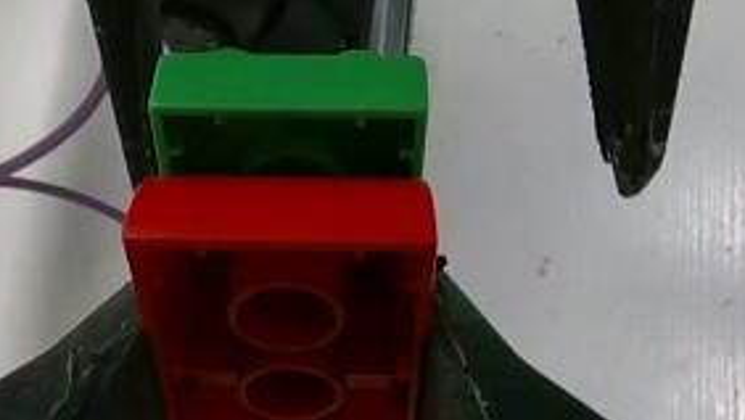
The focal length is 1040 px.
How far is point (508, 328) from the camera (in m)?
0.47
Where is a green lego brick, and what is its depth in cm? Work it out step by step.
Position in the image: (233, 112)
Edge pixels: (151, 113), (426, 113)
Size in pixels = 426 − 151 = 275 px
Physical size ≈ 3.1 cm
Distance = focal length × physical size / size in pixels = 1040 × 3.1 / 275 = 11.7 cm
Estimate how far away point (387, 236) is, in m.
0.11
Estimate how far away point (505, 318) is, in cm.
46.9
